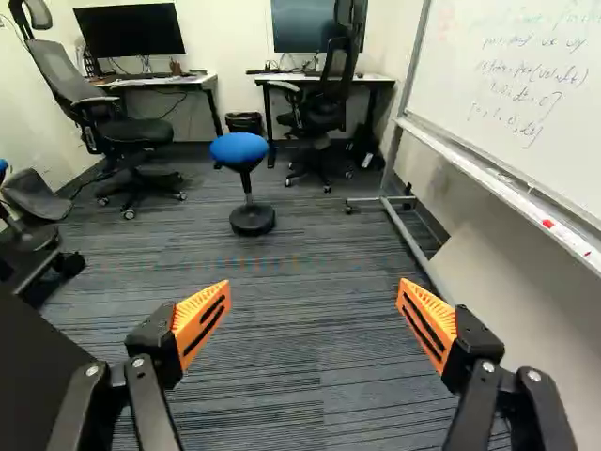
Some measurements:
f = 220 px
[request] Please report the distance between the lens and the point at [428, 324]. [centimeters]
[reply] 13.5 cm
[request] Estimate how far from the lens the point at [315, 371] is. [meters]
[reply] 0.898 m
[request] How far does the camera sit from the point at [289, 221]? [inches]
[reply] 64.7 in
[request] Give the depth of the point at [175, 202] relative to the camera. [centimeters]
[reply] 181.4 cm
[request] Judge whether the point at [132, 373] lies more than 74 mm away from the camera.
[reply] yep
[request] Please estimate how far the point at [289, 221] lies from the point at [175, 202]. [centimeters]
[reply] 98.0 cm
